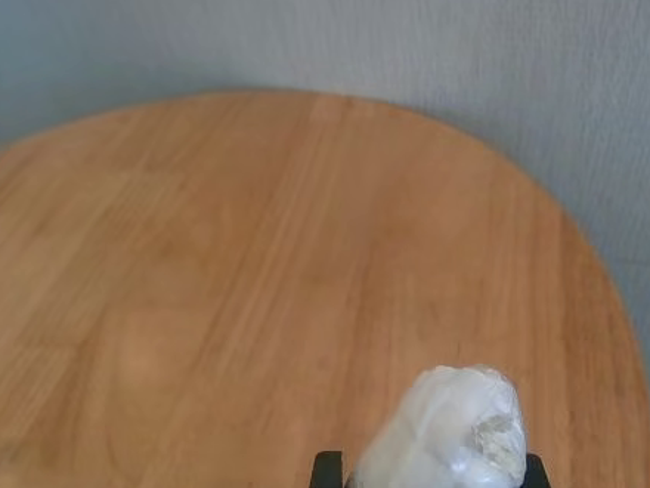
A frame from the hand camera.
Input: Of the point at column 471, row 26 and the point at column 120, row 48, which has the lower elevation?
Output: The point at column 120, row 48
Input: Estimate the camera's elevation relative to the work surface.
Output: 24.6 cm
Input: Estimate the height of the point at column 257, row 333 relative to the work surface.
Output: 0.0 cm
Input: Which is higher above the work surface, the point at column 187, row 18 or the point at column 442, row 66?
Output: The point at column 187, row 18
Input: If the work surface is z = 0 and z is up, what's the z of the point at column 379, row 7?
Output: 7.3 cm
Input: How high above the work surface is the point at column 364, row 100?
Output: 0.0 cm
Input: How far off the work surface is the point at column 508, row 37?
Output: 5.9 cm
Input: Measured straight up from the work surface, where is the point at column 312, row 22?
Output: 5.9 cm
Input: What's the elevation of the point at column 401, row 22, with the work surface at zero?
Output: 6.4 cm
